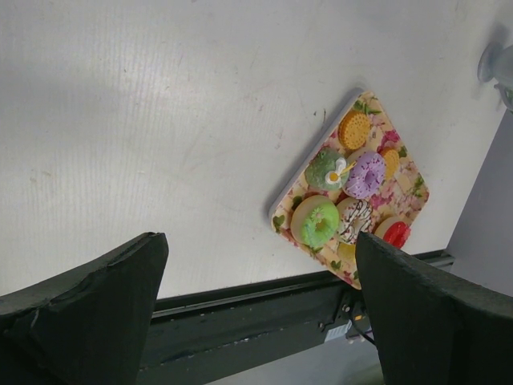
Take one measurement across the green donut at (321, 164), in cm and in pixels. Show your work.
True size ≈ 5.0 cm
Edge pixels: (317, 188), (340, 154)
Apparent size = √((340 − 317)² + (188 − 154)²) = 41 px
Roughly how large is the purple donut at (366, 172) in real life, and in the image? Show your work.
True size ≈ 6.4 cm
Edge pixels: (356, 197), (377, 153)
Apparent size = √((377 − 356)² + (197 − 153)²) = 49 px
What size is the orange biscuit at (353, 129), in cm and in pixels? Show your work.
True size ≈ 4.8 cm
Edge pixels: (346, 148), (361, 112)
Apparent size = √((361 − 346)² + (148 − 112)²) = 39 px
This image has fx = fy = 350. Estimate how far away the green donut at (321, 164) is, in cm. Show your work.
Distance = focal length × true size / apparent size = 350 × 5.0 / 41 = 42.7 cm
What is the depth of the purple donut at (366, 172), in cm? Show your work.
Distance = focal length × true size / apparent size = 350 × 6.4 / 49 = 45.7 cm
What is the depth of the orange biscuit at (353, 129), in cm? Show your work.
Distance = focal length × true size / apparent size = 350 × 4.8 / 39 = 43.1 cm
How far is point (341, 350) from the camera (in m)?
0.696
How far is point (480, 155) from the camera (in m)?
0.701
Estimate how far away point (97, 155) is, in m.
0.299
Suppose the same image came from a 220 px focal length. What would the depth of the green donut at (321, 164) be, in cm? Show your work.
Distance = focal length × true size / apparent size = 220 × 5.0 / 41 = 26.8 cm
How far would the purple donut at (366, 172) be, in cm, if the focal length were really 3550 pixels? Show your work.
Distance = focal length × true size / apparent size = 3550 × 6.4 / 49 = 463.7 cm
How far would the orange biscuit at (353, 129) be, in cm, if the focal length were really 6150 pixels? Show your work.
Distance = focal length × true size / apparent size = 6150 × 4.8 / 39 = 756.9 cm
